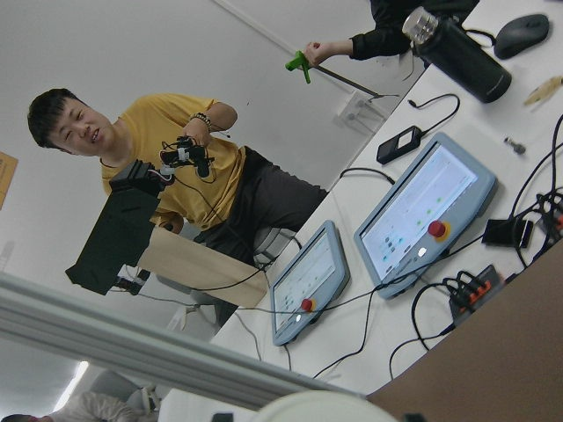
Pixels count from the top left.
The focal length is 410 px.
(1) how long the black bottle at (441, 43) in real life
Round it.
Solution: Around 23 cm
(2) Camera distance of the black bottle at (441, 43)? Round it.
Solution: Around 70 cm
